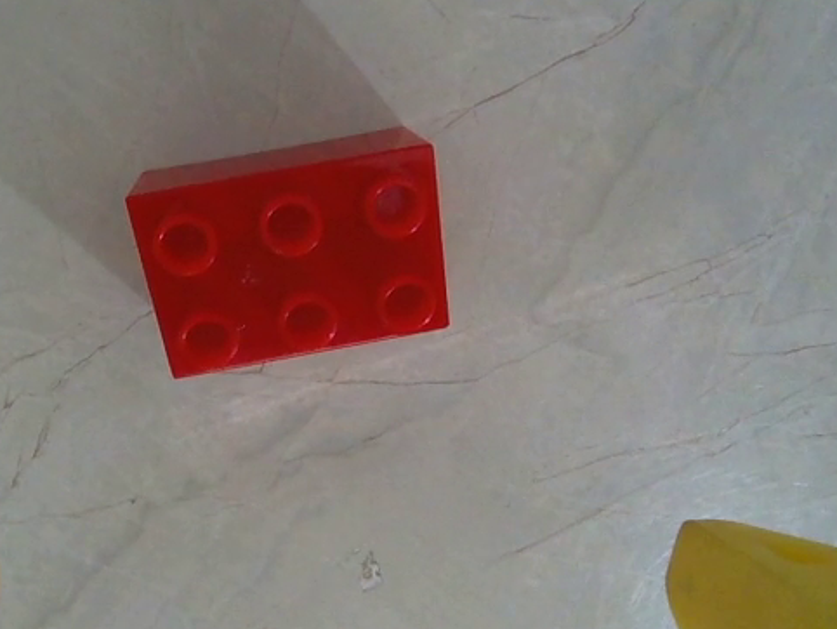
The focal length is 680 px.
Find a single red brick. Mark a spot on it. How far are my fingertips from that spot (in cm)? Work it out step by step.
Where the fingertips would meet: pixel (331, 557), depth ≈ 9.3 cm
Single red brick: pixel (287, 249), depth ≈ 10.5 cm
Forward = object depth - fingertip depth = 10.5 - 9.3 = 1.2 cm
Right of the fingertips ≈ -0.7 cm
Down from the fingertips ≈ -4.3 cm
Straight-line distance = sqrt(forward^2 + right^2 + down^2) = sqrt(1.2^2 + (-0.7)^2 + (-4.3)^2) = 4.5 cm
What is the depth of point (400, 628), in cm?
16.7
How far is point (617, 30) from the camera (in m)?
0.12
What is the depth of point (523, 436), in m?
0.15
